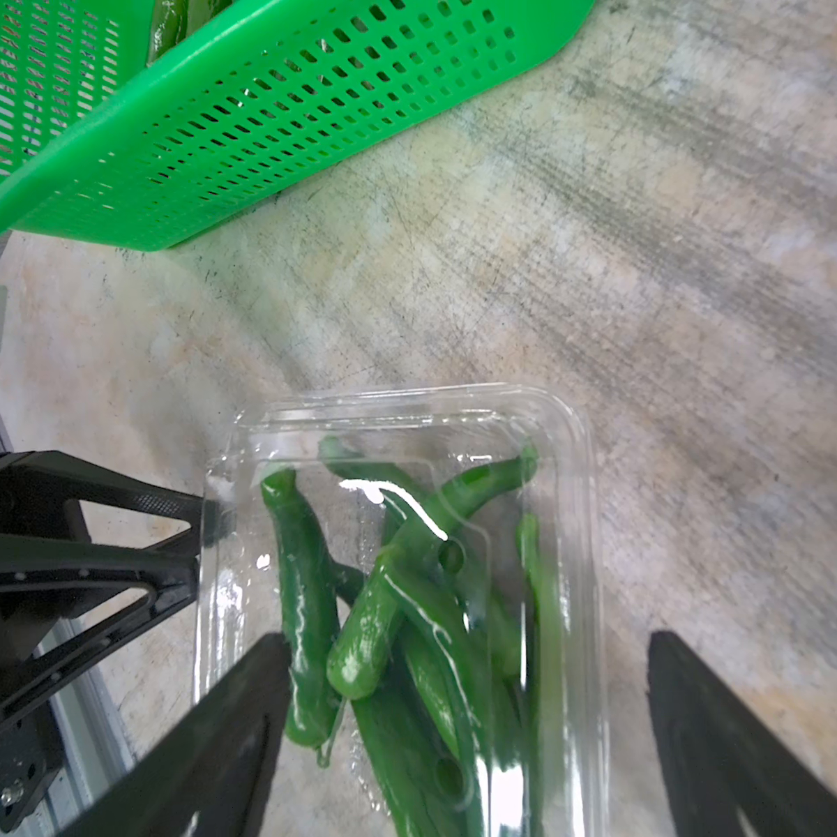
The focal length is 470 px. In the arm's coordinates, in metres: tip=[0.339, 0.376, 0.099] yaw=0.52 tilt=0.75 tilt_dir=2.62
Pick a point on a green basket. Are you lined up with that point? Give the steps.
Green basket: pixel (66, 141)
Where the gripper would land if it went straight down: (567, 589)
Offset right in the picture ≈ -0.152 m
Offset up in the picture ≈ 0.147 m
Picture right, in the arm's axes = (cos(yaw), sin(yaw)) = (cos(0.52), sin(0.52)) = (0.868, 0.497)
Picture up, in the arm's axes = (-sin(yaw), cos(yaw)) = (-0.497, 0.868)
Move = offset right × picture right + offset up × picture up = -0.152 × (0.868, 0.497) + 0.147 × (-0.497, 0.868) = (-0.205, 0.052) m
Goal = tip + move = (0.339, 0.376) + (-0.205, 0.052) = (0.134, 0.428) m
Length of the move = √((-0.205)² + 0.052²) = 0.211 m
Lined up (within 0.02 m)? 0.211 ≥ 0.02, so no
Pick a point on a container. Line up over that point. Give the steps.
Container: pixel (457, 411)
Where the gripper would land if it went straight down: (567, 589)
Offset right in the picture ≈ -0.044 m
Offset up in the picture ≈ 0.063 m
Picture right, in the arm's axes = (cos(yaw), sin(yaw)) = (cos(0.52), sin(0.52)) = (0.868, 0.497)
Picture up, in the arm's axes = (-sin(yaw), cos(yaw)) = (-0.497, 0.868)
Move = offset right × picture right + offset up × picture up = -0.044 × (0.868, 0.497) + 0.063 × (-0.497, 0.868) = (-0.070, 0.033) m
Goal = tip + move = (0.339, 0.376) + (-0.070, 0.033) = (0.269, 0.409) m
Length of the move = √((-0.070)² + 0.033²) = 0.077 m
Lined up before the move (within 0.02 m)? 0.077 ≥ 0.02, so no
